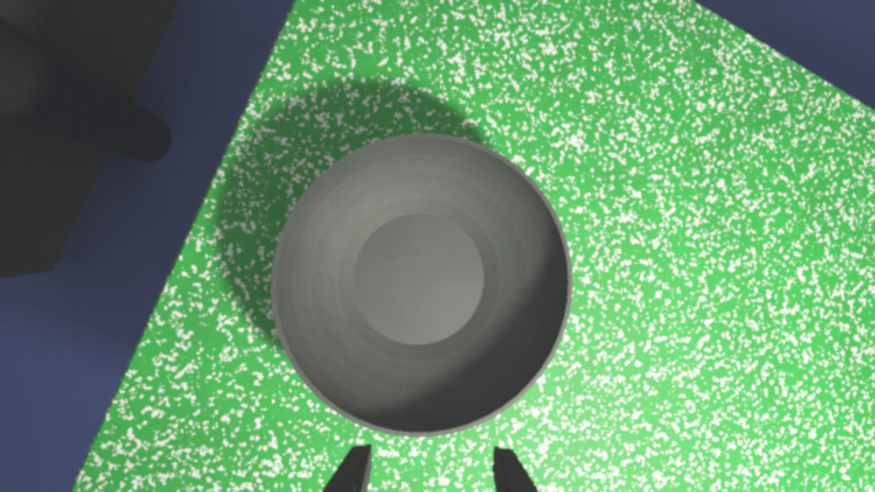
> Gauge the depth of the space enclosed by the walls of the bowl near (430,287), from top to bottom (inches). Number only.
1.9
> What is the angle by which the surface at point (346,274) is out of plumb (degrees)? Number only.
64
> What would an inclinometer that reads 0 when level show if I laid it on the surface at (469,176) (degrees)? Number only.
42
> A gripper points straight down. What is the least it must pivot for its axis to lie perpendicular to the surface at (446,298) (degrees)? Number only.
0
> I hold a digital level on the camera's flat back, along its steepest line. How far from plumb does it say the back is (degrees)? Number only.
80
